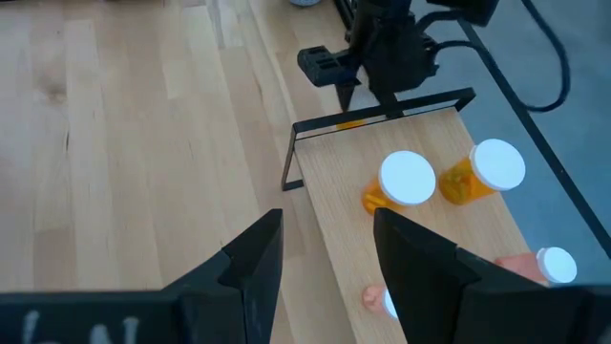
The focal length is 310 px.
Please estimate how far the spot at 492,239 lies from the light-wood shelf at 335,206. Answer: ~16.0 cm
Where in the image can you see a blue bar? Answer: I can't find the blue bar in this picture.
